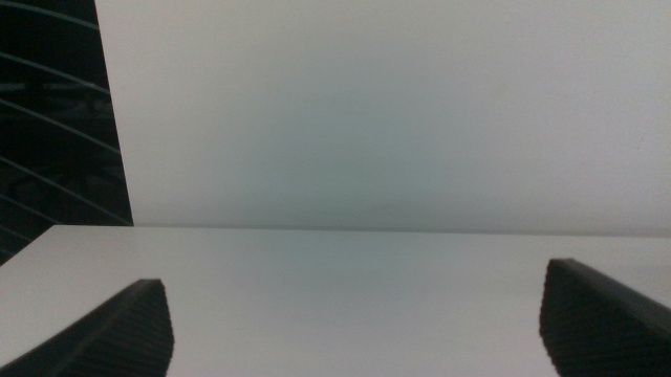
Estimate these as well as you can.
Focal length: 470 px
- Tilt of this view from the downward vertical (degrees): 68
